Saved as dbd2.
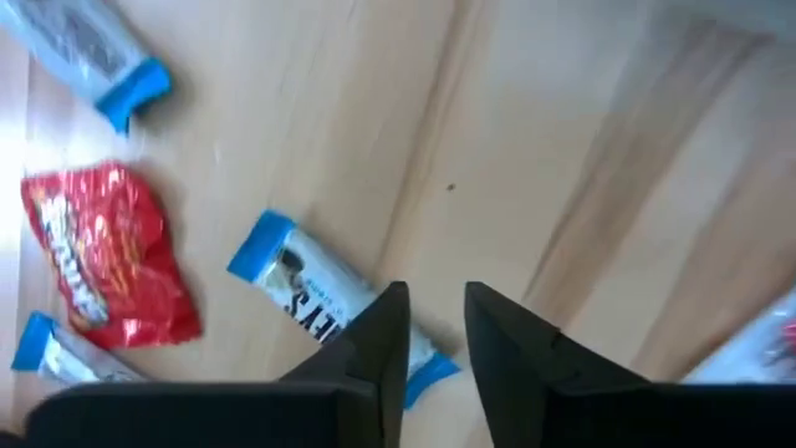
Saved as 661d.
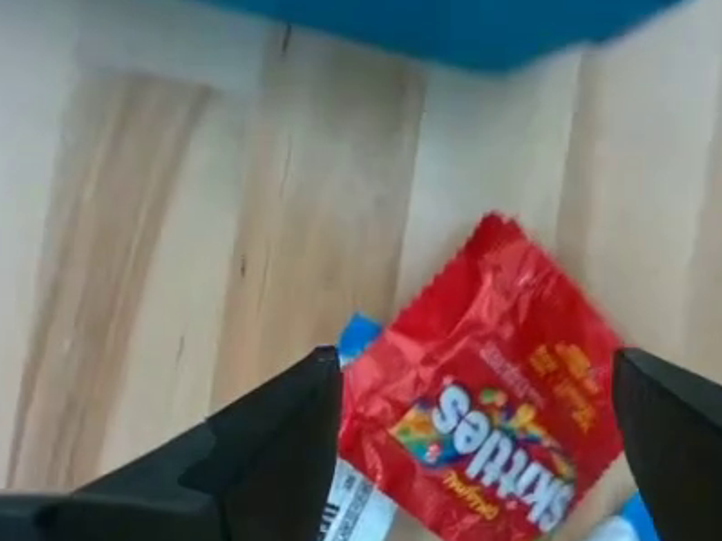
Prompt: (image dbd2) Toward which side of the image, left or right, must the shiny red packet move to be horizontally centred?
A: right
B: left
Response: A

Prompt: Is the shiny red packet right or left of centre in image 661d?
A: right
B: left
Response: A

